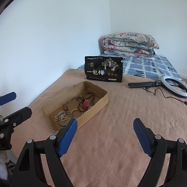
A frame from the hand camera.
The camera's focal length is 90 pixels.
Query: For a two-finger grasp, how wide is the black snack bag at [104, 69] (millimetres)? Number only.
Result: 150
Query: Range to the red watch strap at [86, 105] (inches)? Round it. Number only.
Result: 12
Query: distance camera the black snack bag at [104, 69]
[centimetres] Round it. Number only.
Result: 51
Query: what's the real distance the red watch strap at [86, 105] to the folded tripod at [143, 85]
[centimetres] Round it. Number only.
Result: 34
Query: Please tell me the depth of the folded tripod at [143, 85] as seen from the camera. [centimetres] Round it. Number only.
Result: 47
